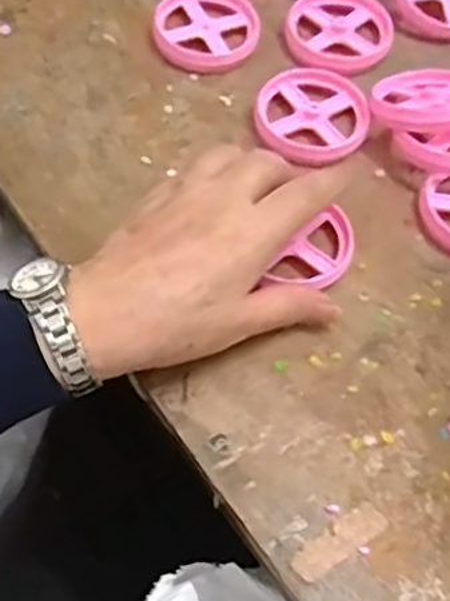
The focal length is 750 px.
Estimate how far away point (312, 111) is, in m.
0.428
